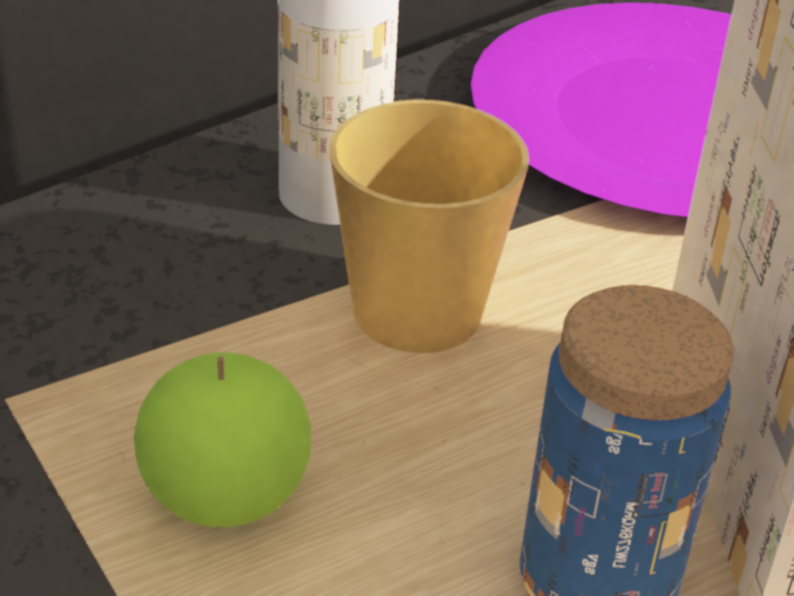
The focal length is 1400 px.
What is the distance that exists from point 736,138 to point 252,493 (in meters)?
0.236

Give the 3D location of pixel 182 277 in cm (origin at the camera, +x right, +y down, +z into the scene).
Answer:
(-10.8, -1.0, 70.7)

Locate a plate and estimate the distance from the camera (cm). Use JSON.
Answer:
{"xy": [610, 96], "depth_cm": 86.1}

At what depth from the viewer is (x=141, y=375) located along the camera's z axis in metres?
0.646

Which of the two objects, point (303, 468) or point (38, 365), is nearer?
point (303, 468)

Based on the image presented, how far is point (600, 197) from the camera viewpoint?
75.2cm

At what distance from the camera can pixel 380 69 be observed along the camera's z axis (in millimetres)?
703

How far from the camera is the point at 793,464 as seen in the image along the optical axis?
0.501 m

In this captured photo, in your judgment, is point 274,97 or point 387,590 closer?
point 387,590

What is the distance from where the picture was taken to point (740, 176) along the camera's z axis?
553 mm

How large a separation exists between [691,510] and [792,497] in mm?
36

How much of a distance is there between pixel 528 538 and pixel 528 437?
0.302ft

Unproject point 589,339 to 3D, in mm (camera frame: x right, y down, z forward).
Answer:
(66, 14, 480)

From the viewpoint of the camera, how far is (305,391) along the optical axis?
2.109 ft

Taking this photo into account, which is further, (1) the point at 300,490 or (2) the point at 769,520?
(1) the point at 300,490

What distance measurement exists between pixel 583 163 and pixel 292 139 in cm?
17.0

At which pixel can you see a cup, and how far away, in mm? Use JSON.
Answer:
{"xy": [419, 246], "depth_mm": 617}

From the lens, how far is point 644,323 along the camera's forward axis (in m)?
0.488

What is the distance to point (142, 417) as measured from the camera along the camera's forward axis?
55.3cm
